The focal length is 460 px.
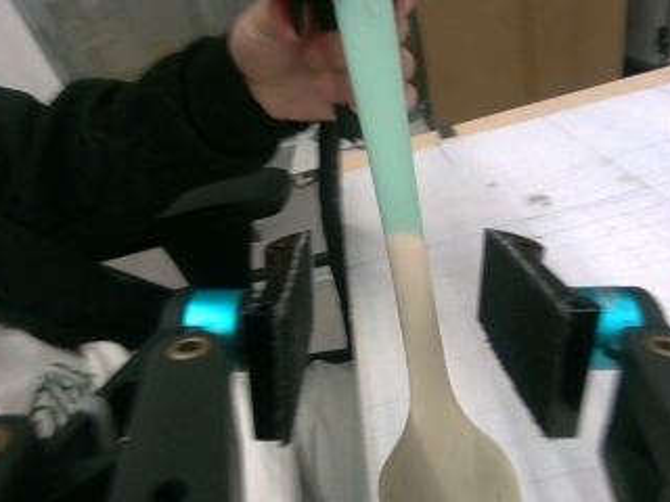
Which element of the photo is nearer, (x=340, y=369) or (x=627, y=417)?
(x=627, y=417)

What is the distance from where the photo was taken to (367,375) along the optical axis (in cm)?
27.8

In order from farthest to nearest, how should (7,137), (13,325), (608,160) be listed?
(608,160), (7,137), (13,325)

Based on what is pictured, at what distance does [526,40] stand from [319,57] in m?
1.763

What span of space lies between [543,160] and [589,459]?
30.9 cm

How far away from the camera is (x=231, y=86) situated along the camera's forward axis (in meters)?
0.295

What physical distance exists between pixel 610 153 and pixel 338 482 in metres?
0.366

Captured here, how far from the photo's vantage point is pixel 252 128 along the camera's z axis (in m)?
0.313

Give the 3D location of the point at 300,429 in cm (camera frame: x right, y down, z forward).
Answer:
(-2.6, 13.8, 35.1)

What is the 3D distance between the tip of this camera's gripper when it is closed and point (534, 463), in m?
0.152

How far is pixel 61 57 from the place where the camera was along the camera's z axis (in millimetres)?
2558

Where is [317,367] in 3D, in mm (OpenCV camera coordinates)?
(-16, 106, 415)

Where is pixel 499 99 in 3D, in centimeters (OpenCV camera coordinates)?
(66.3, -61.2, 180.5)

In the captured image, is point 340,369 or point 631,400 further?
point 340,369

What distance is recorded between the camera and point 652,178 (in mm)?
358

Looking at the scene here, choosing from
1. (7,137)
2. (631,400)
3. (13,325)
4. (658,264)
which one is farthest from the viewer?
(7,137)

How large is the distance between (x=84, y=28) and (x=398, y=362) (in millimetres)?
2916

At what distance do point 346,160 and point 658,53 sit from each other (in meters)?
2.010

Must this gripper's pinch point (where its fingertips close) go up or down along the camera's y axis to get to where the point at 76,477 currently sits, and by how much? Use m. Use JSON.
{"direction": "down", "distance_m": 0.023}

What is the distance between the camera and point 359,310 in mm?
329

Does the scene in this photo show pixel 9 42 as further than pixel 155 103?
Yes

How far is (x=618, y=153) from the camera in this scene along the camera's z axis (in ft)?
1.323

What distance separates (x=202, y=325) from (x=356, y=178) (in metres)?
0.446

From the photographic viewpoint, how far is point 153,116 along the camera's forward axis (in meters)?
0.318

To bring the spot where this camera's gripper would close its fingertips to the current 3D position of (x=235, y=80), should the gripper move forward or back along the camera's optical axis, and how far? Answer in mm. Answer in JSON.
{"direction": "forward", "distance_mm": 180}

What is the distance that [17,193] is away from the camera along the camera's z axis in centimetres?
34.8

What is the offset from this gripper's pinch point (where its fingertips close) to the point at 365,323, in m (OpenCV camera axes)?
(0.008, 0.044, 0.204)
